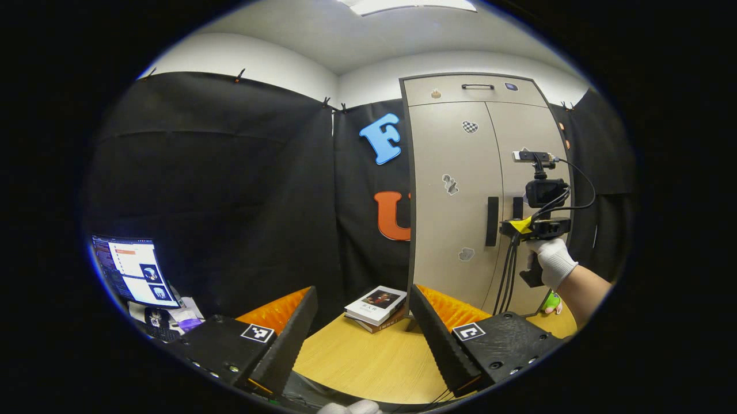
Do you think point (231, 197) or point (431, 86) is closer to the camera? point (431, 86)
Point (322, 88) — depth? Give it in mm. Just the number. 1316
Between point (356, 83) and point (254, 317), which is nearer the lens? point (254, 317)
